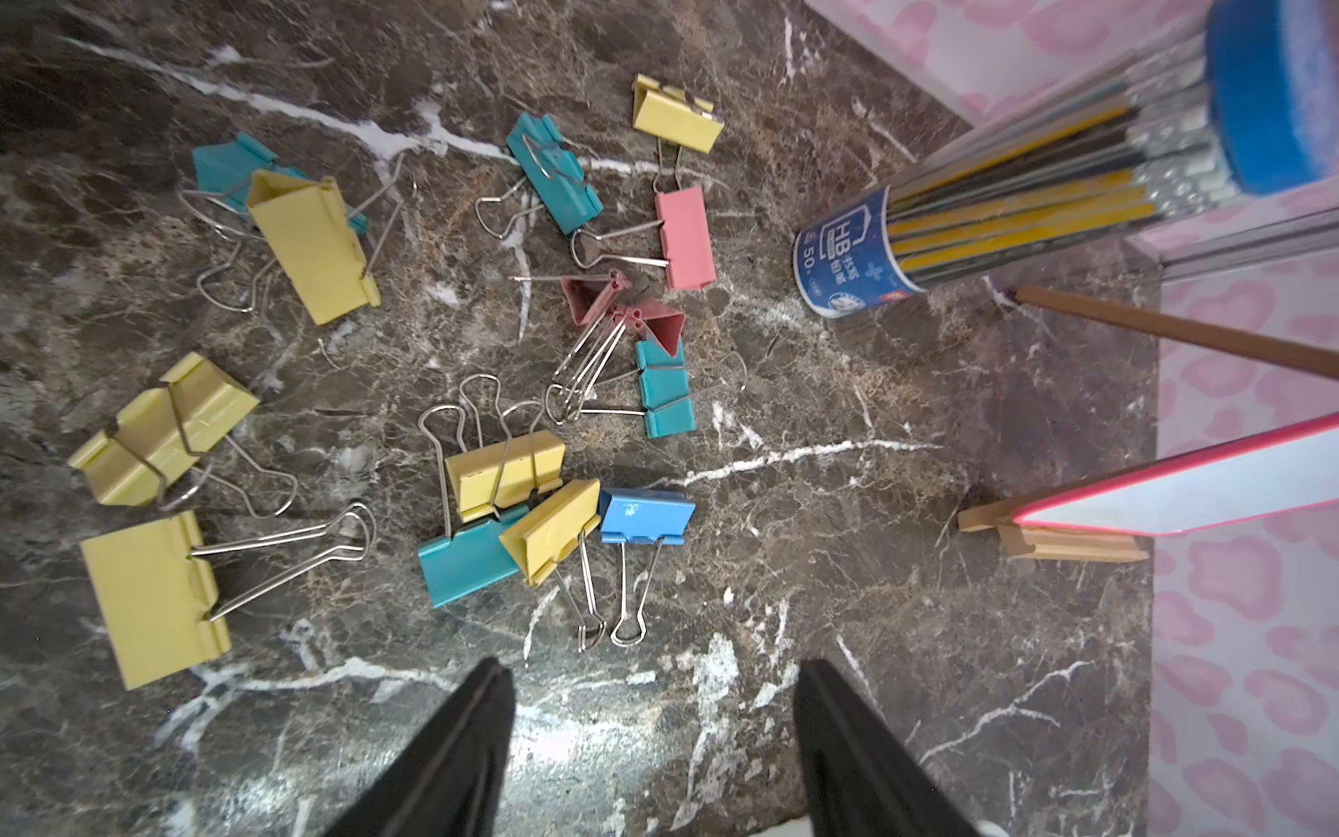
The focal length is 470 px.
Query: Sorting the blue clip at [551, 164] and the yellow clip at [295, 207] by pixel x in descending order, which comes first, the blue clip at [551, 164] or the yellow clip at [295, 207]?
Result: The blue clip.
Query: Turned a quarter turn clockwise, would the yellow clip at [295, 207] sit above the pink clip at [685, 239] in the picture?
Result: Yes.
